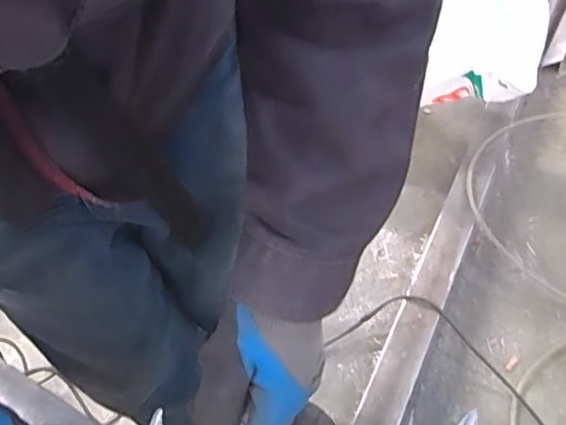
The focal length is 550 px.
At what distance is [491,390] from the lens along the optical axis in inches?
40.87

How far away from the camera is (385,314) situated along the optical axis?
1162 mm

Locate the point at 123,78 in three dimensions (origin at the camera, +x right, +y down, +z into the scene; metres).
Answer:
(-0.102, -0.086, 0.359)

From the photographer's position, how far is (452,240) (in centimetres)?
115.4

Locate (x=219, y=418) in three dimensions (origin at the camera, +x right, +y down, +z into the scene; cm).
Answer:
(-3.8, 12.5, 34.4)

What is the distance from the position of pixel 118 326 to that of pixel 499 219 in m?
0.98

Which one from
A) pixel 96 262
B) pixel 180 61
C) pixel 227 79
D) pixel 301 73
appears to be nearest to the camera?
pixel 301 73

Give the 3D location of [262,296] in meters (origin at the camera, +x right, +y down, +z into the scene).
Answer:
(-0.013, 0.052, 0.344)

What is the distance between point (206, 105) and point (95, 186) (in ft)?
0.41

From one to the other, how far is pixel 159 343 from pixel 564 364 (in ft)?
2.60

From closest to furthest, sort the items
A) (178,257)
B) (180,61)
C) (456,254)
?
(180,61) < (178,257) < (456,254)

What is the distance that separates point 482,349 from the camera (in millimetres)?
1086

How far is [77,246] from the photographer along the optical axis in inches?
20.25

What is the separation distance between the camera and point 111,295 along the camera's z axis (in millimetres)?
561

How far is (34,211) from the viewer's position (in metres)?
0.35

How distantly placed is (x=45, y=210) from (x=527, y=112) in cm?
138.0

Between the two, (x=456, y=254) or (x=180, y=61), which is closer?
(x=180, y=61)

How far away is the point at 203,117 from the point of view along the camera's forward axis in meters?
0.47

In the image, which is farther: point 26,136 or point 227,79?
point 227,79

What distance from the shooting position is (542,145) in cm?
136.5

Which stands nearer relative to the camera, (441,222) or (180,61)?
(180,61)

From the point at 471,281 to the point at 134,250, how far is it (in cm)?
83.8

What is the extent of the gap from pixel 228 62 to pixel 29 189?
20.5 cm
